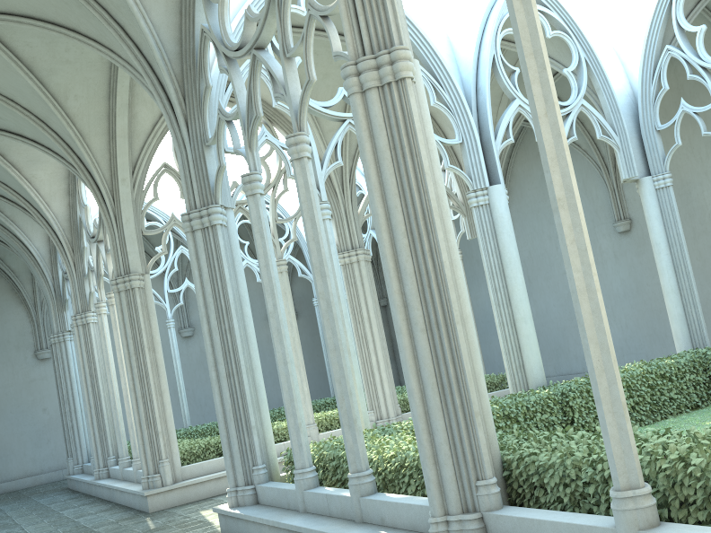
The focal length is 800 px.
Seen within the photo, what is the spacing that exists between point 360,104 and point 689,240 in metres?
14.9

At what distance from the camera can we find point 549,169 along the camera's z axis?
468 centimetres

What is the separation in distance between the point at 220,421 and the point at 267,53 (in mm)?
4455

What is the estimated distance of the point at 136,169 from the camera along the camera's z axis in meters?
14.4

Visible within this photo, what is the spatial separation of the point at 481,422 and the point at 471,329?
74 centimetres

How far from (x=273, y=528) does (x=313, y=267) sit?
2919 millimetres

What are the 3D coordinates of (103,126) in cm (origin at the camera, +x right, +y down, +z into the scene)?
(-436, -242, 1389)

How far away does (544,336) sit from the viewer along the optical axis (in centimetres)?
2349

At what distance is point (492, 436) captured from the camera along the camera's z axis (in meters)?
5.99

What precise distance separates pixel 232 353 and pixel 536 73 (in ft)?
20.2

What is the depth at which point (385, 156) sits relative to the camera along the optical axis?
6.03m

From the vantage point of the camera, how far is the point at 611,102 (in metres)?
14.1

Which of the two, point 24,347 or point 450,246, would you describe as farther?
point 24,347

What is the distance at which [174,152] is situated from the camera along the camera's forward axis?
15179 millimetres

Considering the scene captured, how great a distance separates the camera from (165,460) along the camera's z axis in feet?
44.7

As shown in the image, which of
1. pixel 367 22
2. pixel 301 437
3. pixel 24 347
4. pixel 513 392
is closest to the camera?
pixel 367 22

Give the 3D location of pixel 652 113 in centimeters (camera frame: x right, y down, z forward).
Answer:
(533, -275, 1423)

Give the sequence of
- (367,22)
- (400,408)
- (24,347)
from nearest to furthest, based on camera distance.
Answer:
(367,22)
(400,408)
(24,347)

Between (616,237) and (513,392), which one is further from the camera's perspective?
(616,237)

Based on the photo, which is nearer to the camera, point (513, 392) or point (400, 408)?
point (513, 392)

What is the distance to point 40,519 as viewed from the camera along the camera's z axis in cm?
1537

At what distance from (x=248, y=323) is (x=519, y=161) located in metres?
15.3

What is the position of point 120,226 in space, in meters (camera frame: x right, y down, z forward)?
(-4.16, -0.71, 14.21)
